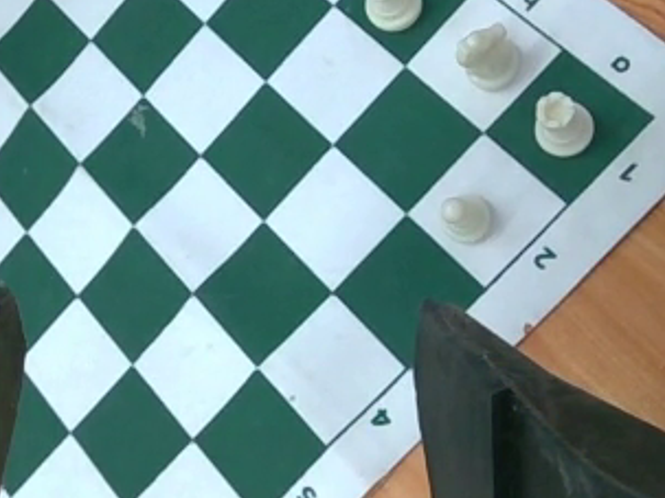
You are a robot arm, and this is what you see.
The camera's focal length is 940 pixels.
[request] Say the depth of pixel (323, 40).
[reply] 339mm
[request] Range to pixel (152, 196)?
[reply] 355mm
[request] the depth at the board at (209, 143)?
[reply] 350mm
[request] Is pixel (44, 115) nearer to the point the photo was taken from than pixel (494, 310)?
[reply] Nope
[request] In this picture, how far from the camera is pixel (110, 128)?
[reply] 366mm
